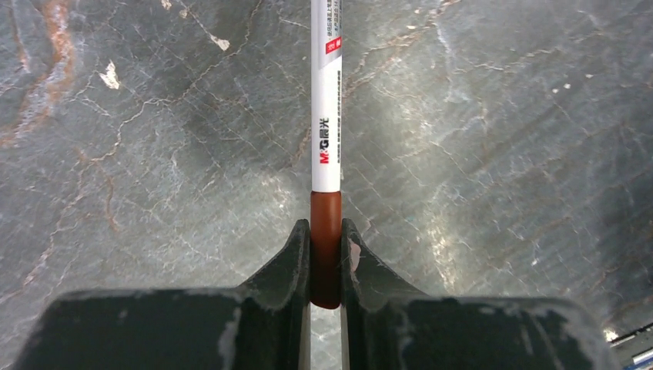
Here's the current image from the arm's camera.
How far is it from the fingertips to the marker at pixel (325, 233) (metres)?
0.035m.
